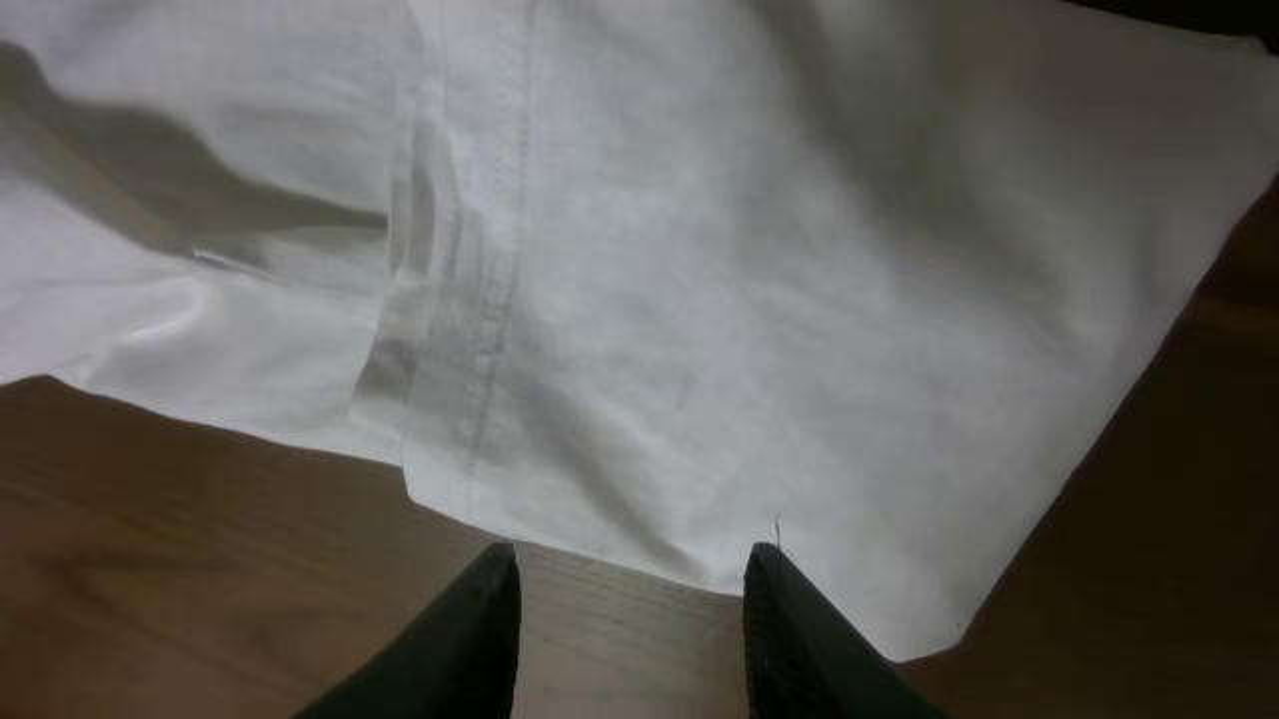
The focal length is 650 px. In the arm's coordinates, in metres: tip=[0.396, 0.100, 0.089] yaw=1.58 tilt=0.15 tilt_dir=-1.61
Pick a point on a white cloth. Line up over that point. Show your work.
White cloth: at (806, 236)
Going straight down, the gripper lands at: (686, 345)
Offset right in the image ≈ 0.029 m
Offset up in the image ≈ 0.032 m
Image right, in the arm's axes = (cos(yaw), sin(yaw)) = (cos(1.58), sin(1.58)) = (-0.009, 1.000)
Image up, in the arm's axes = (-sin(yaw), cos(yaw)) = (-1.000, -0.009)
Move = offset right × image right + offset up × image up = 0.029 × (-0.009, 1.000) + 0.032 × (-1.000, -0.009) = (-0.032, 0.029) m
Goal = tip + move = (0.396, 0.100) + (-0.032, 0.029) = (0.364, 0.129) m
Distance to move = √((-0.032)² + 0.029²) = 0.043 m
Already lined up (within 0.02 m)? 0.043 ≥ 0.02, so no
